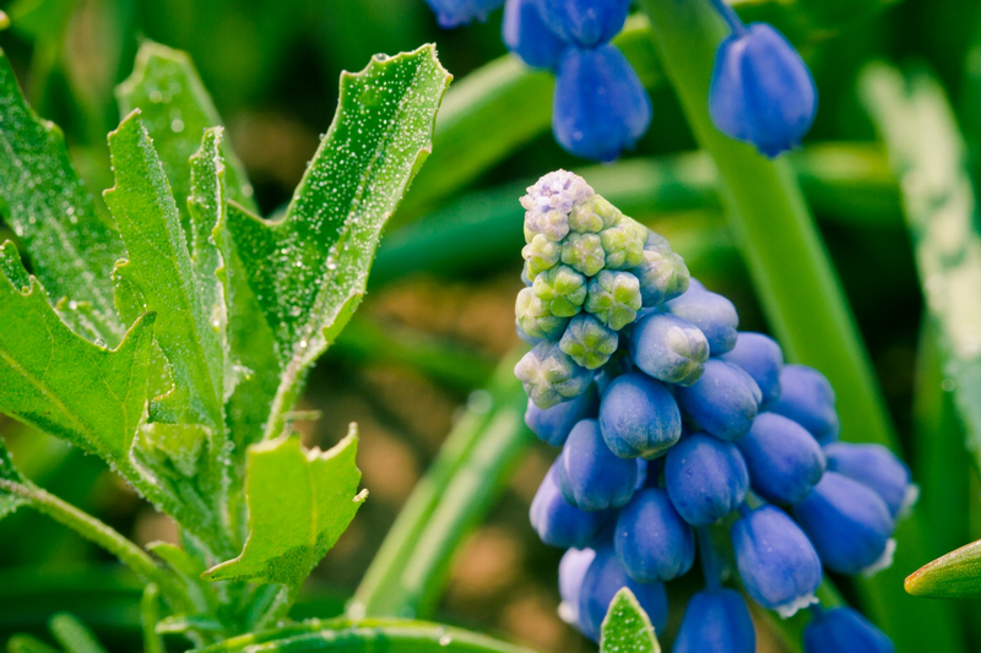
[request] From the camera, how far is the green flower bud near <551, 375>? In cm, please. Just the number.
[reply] 5.7
